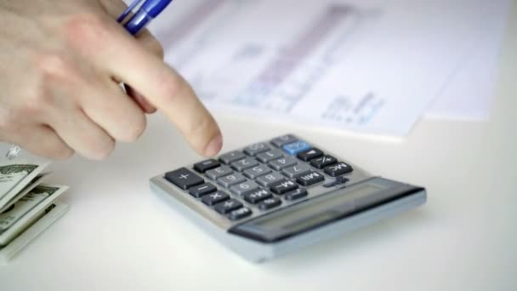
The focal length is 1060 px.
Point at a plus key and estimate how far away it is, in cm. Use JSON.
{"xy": [184, 178], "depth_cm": 64.6}
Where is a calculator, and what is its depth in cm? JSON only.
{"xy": [281, 196], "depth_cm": 61.7}
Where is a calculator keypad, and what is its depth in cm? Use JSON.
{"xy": [259, 177], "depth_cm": 64.0}
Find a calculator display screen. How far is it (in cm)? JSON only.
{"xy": [323, 210], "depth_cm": 58.8}
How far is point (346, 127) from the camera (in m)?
0.754
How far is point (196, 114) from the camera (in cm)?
61.3
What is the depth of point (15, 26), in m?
0.629
